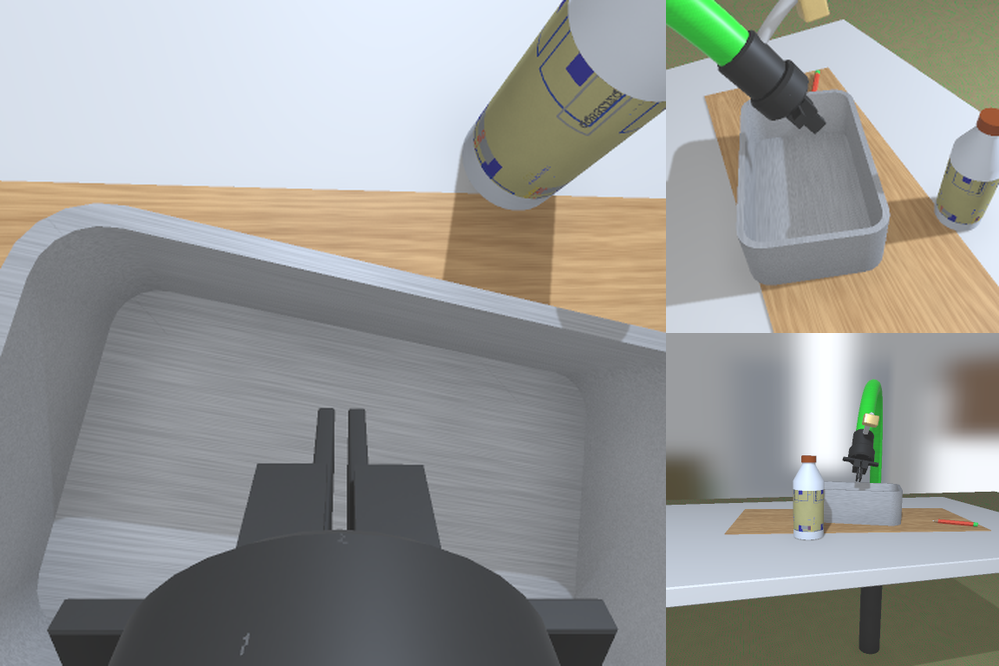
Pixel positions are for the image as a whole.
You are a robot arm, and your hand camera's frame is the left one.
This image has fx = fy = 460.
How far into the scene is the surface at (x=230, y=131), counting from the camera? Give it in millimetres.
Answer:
245
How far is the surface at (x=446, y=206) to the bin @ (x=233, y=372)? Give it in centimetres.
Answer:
14.7
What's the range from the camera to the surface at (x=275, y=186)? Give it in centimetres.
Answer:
24.4
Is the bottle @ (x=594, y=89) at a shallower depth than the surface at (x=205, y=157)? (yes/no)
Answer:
yes
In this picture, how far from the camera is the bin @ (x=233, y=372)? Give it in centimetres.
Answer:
21.9
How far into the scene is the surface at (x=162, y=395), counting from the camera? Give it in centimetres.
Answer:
21.3
